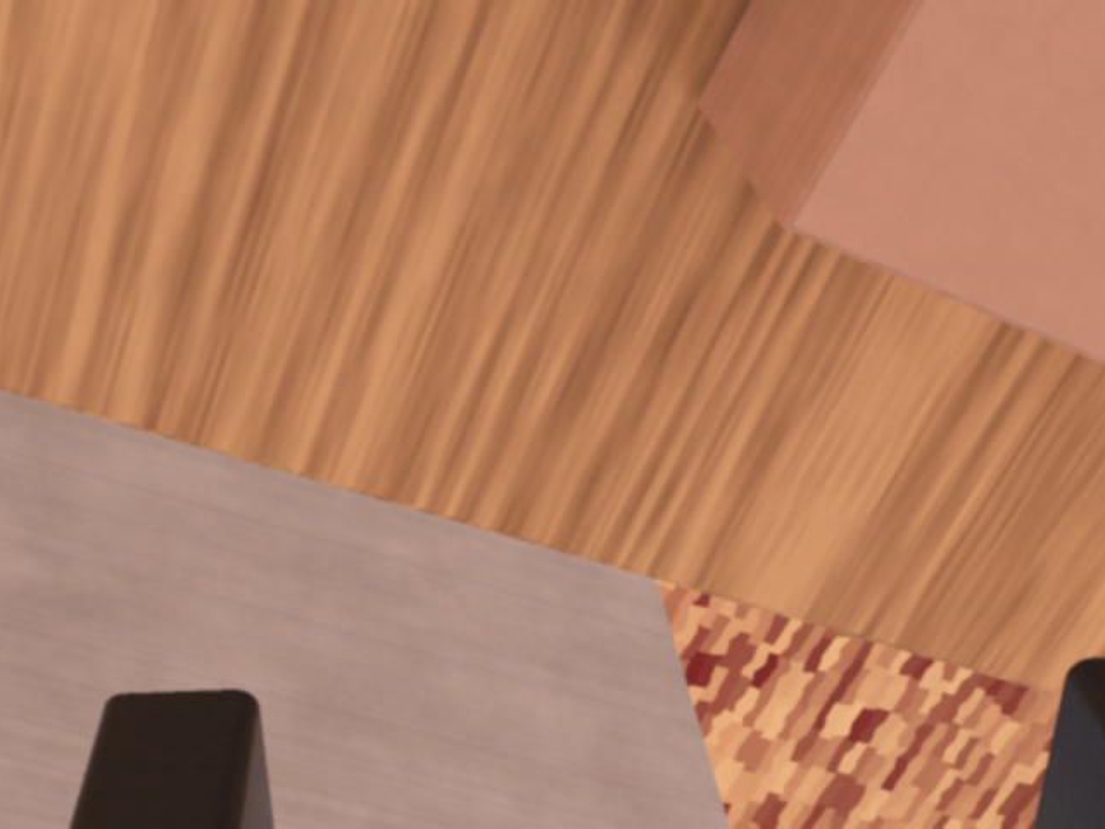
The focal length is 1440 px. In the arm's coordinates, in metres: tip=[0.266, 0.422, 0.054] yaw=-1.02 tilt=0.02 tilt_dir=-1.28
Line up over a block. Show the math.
Block: at (964, 151)
Going straight down, the gripper lands at: (534, 287)
Error right in the image ≈ 0.040 m
Error up in the image ≈ 0.033 m
Image right, in the arm's axes = (cos(yaw), sin(yaw)) = (cos(-1.02), sin(-1.02)) = (0.523, -0.852)
Image up, in the arm's axes = (-sin(yaw), cos(yaw)) = (0.852, 0.523)
Move = error right × image right + error up × image up = 0.040 × (0.523, -0.852) + 0.033 × (0.852, 0.523) = (0.049, -0.017) m
Target = tip + move = (0.266, 0.422) + (0.049, -0.017) = (0.315, 0.405) m
Length of the move = √(0.049² + (-0.017)²) = 0.052 m
Lined up already (within 0.02 m)? 0.052 ≥ 0.02, so no
